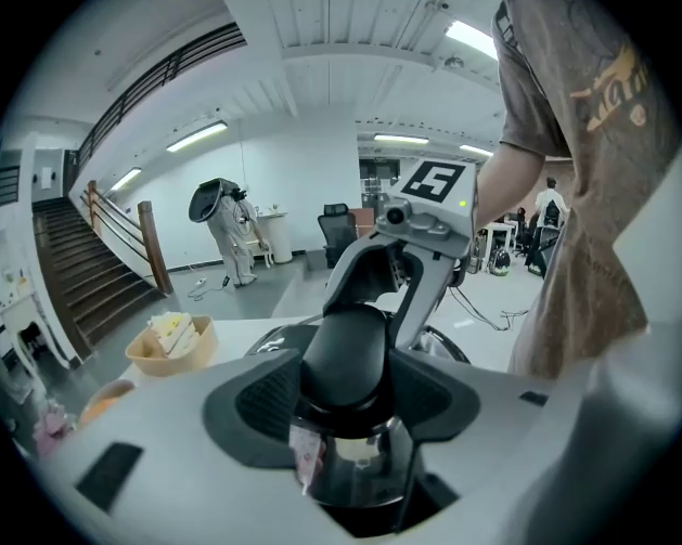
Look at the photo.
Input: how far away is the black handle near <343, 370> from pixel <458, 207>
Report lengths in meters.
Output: 0.153 meters
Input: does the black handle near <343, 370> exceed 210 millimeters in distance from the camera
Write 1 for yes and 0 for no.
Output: 0
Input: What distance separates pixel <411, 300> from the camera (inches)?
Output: 4.6 inches
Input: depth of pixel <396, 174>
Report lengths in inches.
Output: 188.3 inches
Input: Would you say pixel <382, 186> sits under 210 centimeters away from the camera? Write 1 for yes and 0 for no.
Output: 0
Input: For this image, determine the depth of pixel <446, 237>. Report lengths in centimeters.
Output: 13.2 centimeters
